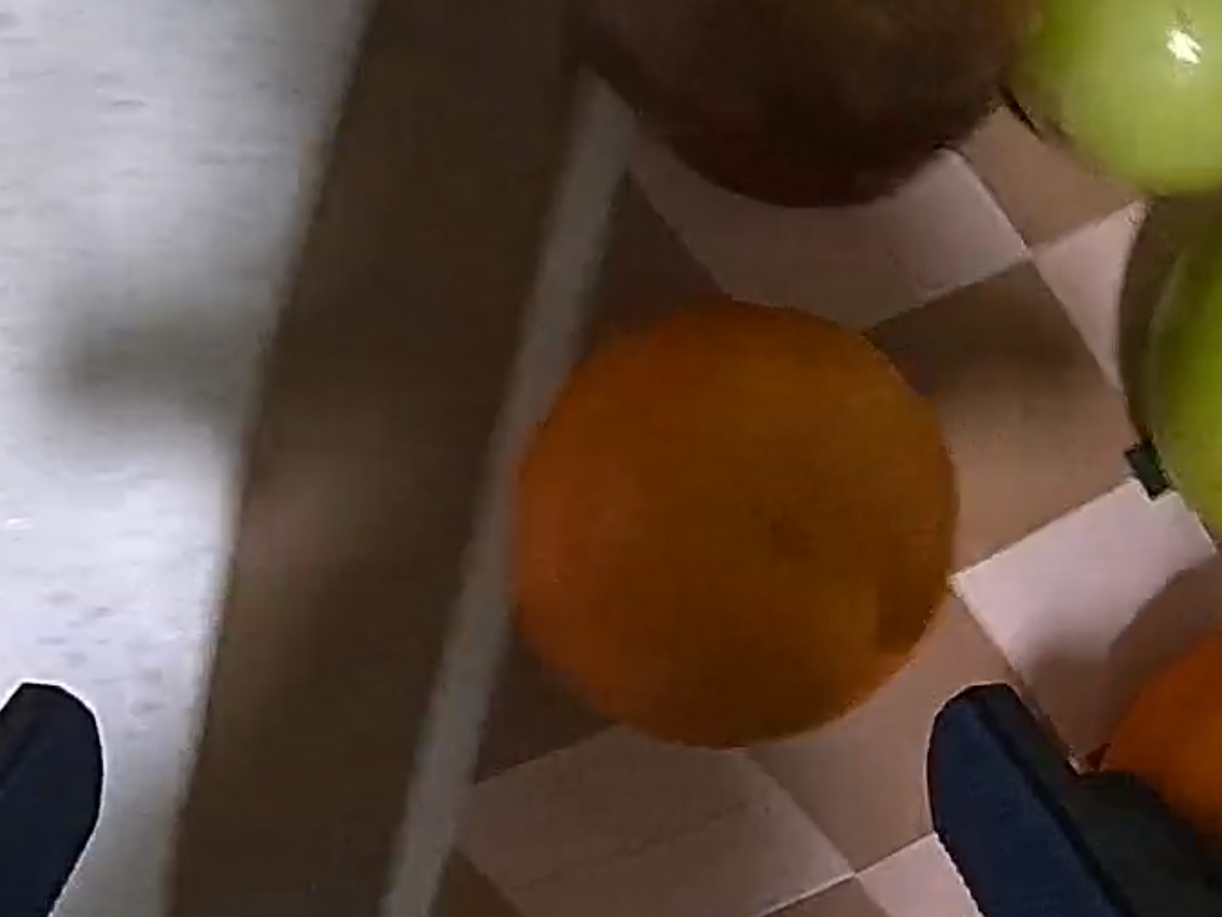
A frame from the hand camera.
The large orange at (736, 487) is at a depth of 5.5 inches.
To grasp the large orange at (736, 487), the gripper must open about 2.4 inches.
